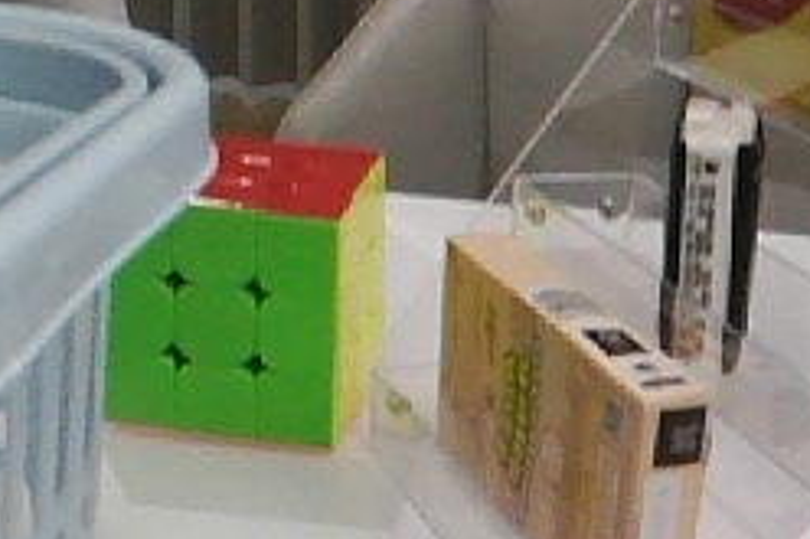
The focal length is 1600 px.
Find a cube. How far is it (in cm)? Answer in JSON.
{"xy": [249, 308], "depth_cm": 57.8}
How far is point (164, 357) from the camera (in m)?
0.589
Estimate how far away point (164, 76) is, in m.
0.338
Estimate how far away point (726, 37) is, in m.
0.559
